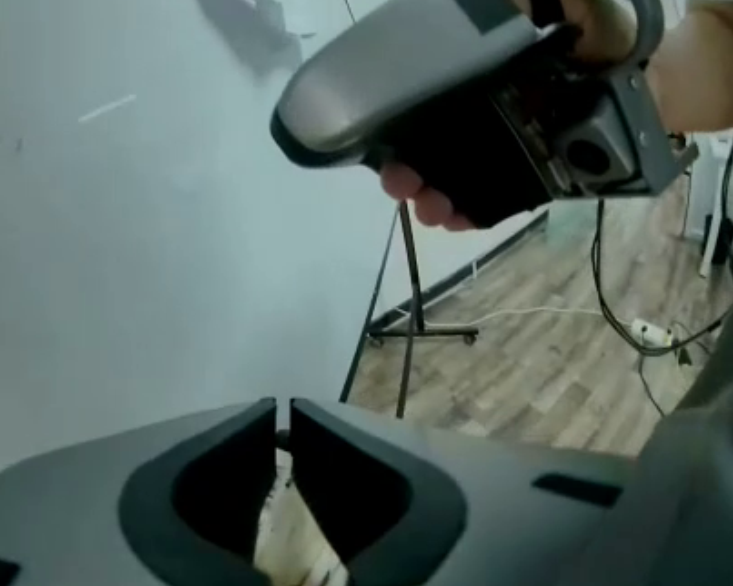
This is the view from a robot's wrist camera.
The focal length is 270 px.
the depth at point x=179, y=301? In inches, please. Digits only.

4.5

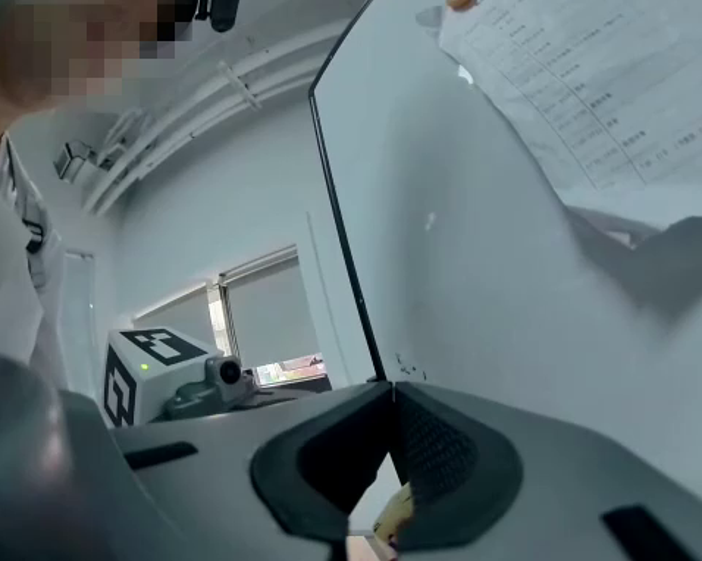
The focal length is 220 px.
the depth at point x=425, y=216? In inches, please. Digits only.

7.9

